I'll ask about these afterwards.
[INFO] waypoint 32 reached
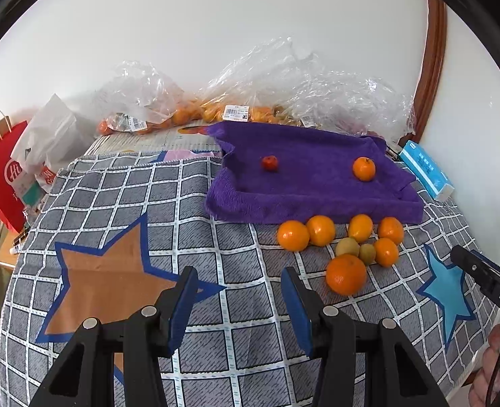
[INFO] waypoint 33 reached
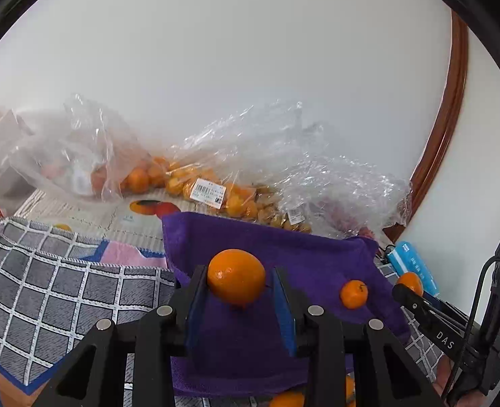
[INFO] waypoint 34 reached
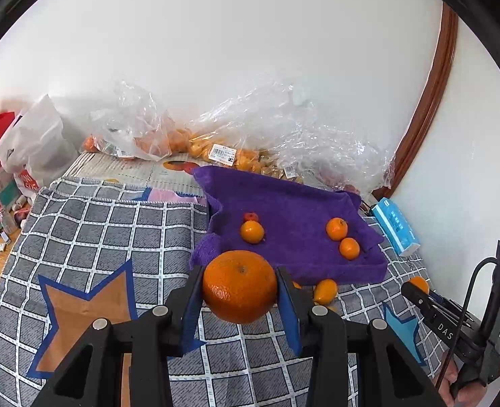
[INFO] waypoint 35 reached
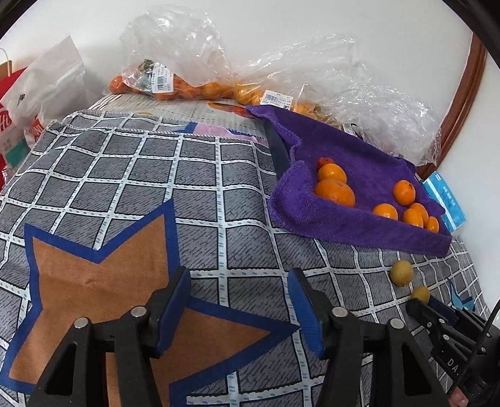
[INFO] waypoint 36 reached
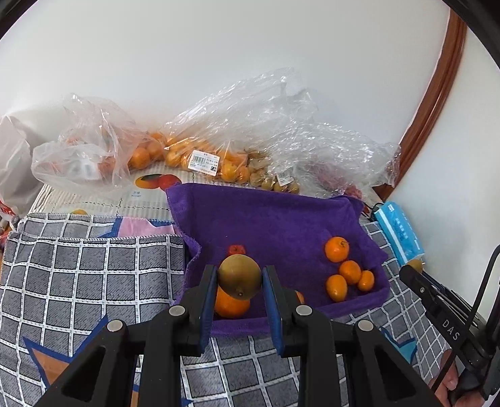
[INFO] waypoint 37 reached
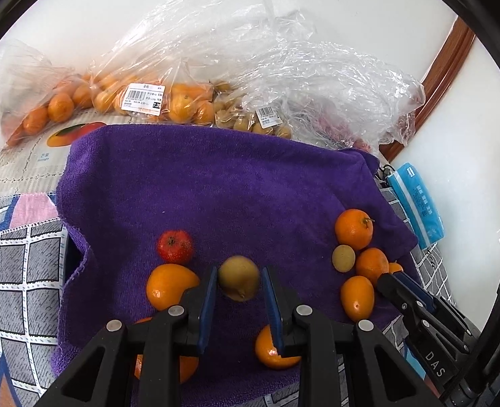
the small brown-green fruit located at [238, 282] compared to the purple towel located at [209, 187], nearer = The small brown-green fruit
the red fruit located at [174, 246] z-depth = 120 mm
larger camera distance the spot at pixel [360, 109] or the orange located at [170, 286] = The spot at pixel [360, 109]
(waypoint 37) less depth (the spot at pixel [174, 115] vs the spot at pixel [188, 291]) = The spot at pixel [188, 291]
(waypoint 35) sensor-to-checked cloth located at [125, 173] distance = 158 mm
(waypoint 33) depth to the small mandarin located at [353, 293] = 241 mm
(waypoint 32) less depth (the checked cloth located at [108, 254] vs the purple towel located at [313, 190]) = The checked cloth
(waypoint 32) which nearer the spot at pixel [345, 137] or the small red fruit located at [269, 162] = The small red fruit located at [269, 162]
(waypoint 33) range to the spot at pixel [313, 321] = 68 mm
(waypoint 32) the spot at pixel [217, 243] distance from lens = 204 mm
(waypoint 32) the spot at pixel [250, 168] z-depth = 304 mm
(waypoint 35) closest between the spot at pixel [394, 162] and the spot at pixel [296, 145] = The spot at pixel [296, 145]
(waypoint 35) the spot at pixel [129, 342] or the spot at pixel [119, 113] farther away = The spot at pixel [119, 113]
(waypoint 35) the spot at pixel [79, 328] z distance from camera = 48 mm
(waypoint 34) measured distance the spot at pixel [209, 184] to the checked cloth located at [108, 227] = 164 mm
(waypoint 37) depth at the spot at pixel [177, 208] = 158 mm
